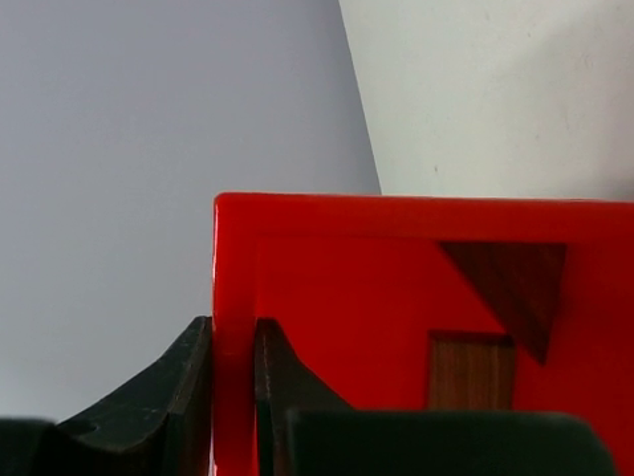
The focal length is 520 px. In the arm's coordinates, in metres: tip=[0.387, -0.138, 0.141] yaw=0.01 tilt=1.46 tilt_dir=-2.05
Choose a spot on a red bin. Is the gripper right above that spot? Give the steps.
Red bin: pixel (425, 215)
Where the gripper would land: (608, 273)
Gap right in the picture ≈ -0.033 m
Gap up in the picture ≈ 0.018 m
Picture right, in the arm's axes = (cos(yaw), sin(yaw)) = (cos(0.01), sin(0.01)) = (1.000, 0.010)
Picture up, in the arm's axes = (-sin(yaw), cos(yaw)) = (-0.010, 1.000)
Move = gap right · picture right + gap up · picture up = -0.033 · (1.000, 0.010) + 0.018 · (-0.010, 1.000) = (-0.033, 0.018) m
New position = tip + move = (0.387, -0.138) + (-0.033, 0.018) = (0.354, -0.120) m
Length of the move = √((-0.033)² + 0.018²) = 0.038 m
Lined up (within 0.02 m)? 0.038 ≥ 0.02, so no
